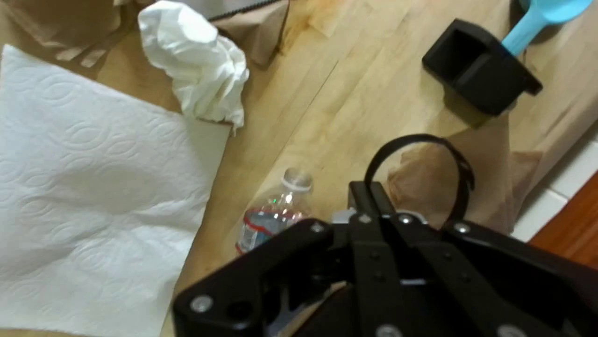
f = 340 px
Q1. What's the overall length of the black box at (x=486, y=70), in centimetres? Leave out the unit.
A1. 8.9

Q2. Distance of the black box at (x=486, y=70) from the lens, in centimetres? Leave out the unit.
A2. 28.9

